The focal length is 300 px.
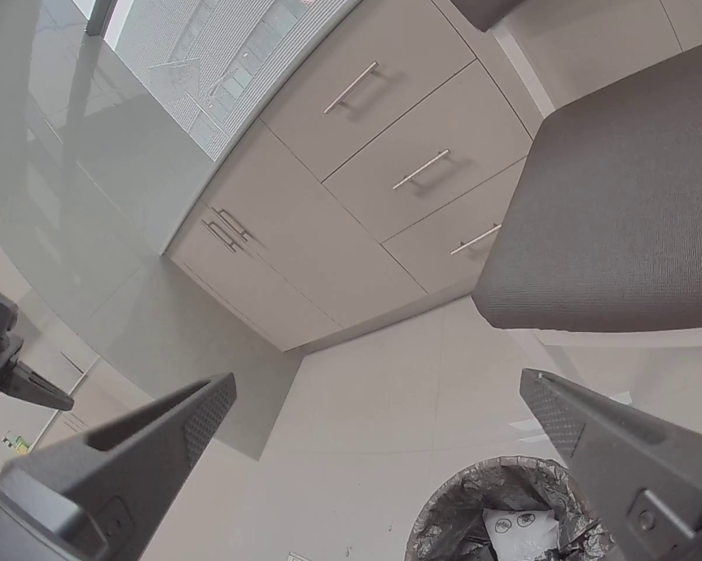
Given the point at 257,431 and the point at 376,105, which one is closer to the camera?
the point at 376,105

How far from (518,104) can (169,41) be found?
1.450 m

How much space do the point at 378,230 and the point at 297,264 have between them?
30.1 cm

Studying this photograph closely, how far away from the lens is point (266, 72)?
3.230 ft

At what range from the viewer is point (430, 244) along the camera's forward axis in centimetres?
75.1

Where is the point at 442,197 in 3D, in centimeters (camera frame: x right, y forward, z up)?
(20.8, 64.6, 18.5)

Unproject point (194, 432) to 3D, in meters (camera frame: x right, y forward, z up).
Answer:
(-0.042, 0.075, -0.042)

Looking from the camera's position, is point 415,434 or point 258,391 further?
point 258,391

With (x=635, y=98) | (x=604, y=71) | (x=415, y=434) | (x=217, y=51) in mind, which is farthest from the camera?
(x=217, y=51)

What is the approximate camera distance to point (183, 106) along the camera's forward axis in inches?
47.61

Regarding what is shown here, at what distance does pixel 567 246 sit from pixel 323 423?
1002 millimetres

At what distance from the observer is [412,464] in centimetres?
67.0

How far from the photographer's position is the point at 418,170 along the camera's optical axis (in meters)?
0.595

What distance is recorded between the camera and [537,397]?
91 millimetres

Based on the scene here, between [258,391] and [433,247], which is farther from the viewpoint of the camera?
[258,391]

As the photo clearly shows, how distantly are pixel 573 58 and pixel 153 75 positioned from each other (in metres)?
1.689

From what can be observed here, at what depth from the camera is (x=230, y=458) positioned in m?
1.265

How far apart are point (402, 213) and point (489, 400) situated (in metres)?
0.481

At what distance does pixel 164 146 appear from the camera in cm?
124.2

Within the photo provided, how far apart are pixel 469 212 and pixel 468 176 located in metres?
0.093

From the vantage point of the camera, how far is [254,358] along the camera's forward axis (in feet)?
4.185

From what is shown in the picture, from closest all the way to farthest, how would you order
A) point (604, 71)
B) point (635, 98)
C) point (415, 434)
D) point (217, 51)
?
point (635, 98) < point (604, 71) < point (415, 434) < point (217, 51)

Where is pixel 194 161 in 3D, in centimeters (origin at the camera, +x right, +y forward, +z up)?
(-79.2, 134.1, 56.1)
